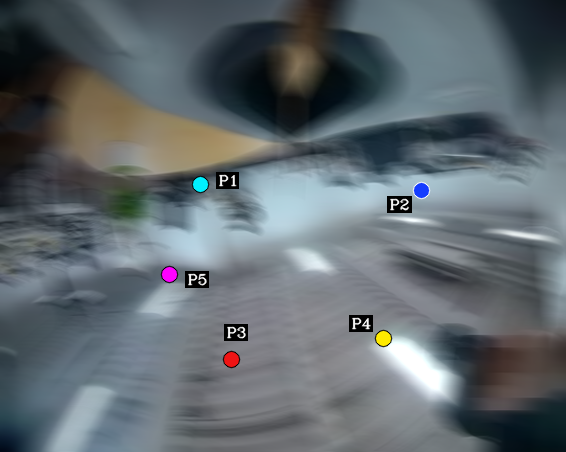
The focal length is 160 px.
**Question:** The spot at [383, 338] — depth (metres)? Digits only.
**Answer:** 1.57

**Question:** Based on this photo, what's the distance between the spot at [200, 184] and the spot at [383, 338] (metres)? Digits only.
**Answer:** 4.92

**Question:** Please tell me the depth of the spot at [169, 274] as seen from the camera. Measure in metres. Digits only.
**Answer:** 4.11

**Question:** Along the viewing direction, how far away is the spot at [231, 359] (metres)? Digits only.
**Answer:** 1.87

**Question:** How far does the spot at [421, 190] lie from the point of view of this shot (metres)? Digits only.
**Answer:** 4.25

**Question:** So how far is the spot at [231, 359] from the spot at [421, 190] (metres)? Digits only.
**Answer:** 6.73

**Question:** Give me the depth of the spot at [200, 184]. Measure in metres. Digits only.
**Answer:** 3.93

